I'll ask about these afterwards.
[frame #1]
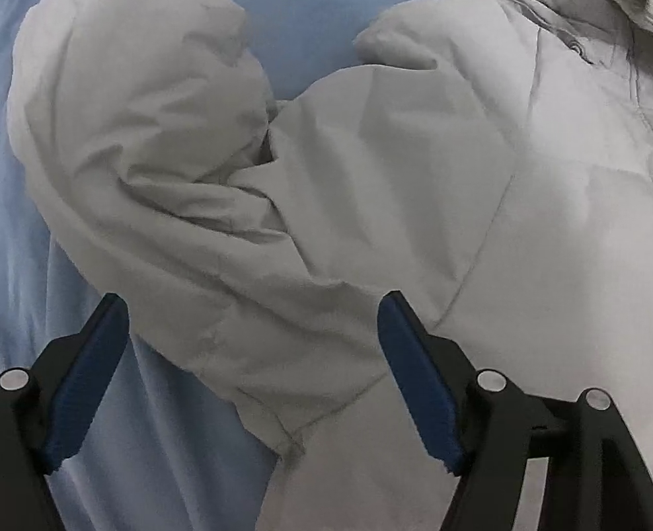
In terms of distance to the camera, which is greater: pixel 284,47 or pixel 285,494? pixel 284,47
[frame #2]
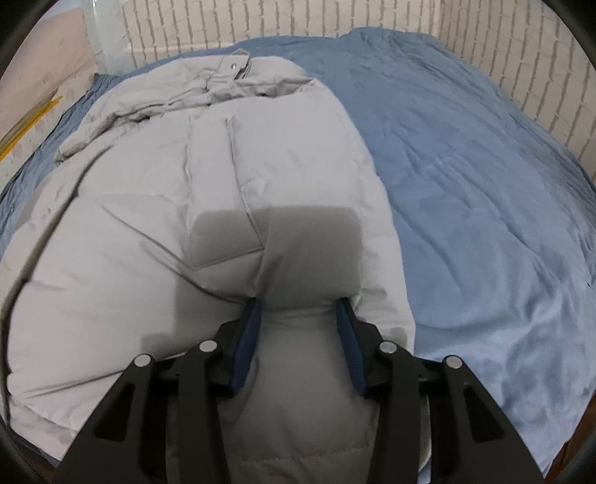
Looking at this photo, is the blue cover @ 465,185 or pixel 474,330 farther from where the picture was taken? blue cover @ 465,185
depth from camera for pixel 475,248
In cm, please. 14.3
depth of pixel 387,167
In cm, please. 20.1
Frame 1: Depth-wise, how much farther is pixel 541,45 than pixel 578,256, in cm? 4.6
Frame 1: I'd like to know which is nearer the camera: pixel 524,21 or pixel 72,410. pixel 72,410
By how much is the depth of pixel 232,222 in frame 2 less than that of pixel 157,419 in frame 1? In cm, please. 8.0
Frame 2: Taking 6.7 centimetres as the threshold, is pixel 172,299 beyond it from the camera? yes
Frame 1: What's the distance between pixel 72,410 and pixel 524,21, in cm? 28.6
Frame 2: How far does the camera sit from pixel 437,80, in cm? 42.7
